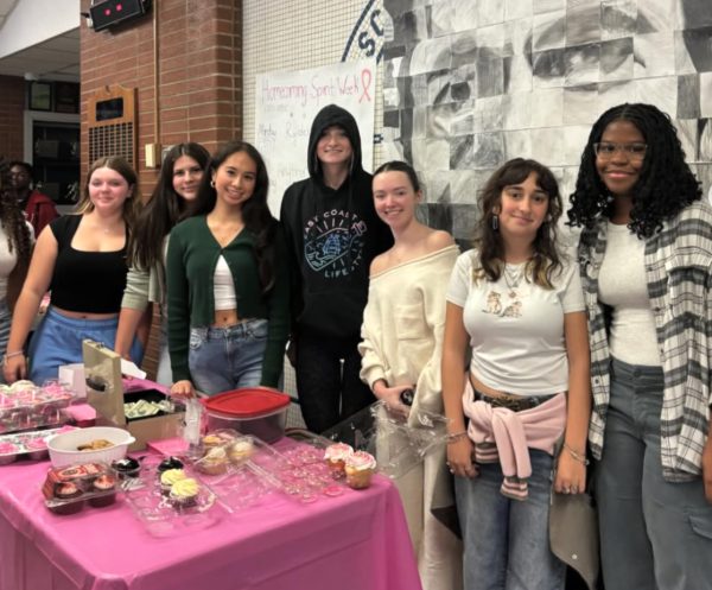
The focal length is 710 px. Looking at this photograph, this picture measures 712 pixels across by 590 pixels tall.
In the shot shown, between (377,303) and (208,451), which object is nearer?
(208,451)

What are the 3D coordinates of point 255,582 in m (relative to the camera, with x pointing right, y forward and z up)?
(-0.19, 1.31, -0.53)

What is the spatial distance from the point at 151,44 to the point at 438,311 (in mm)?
2970

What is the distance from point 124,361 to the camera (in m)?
2.01

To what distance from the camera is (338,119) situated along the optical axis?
226 cm

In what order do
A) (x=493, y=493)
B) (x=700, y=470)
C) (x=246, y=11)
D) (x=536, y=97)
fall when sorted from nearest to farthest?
1. (x=700, y=470)
2. (x=493, y=493)
3. (x=536, y=97)
4. (x=246, y=11)

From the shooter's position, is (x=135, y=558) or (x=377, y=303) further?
(x=377, y=303)

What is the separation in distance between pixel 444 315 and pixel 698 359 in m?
0.68

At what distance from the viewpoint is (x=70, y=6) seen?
5.25 metres

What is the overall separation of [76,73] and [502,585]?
7.12 m

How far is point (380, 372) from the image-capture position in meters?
2.09

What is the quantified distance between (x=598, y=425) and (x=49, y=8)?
550 cm

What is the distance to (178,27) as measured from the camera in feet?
12.9

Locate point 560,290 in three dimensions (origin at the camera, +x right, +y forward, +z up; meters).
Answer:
(0.50, 1.72, 0.01)

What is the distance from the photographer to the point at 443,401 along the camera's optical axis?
1.95 m

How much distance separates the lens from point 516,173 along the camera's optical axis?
177 cm

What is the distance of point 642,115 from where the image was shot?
1.66m

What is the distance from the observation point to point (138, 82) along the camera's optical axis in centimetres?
425

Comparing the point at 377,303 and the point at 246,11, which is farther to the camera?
the point at 246,11

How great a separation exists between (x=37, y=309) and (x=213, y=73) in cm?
166

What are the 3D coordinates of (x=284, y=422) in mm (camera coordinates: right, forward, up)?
(-182, 1786, -322)

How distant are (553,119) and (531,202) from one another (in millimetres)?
592

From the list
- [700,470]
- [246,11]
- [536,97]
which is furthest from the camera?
[246,11]
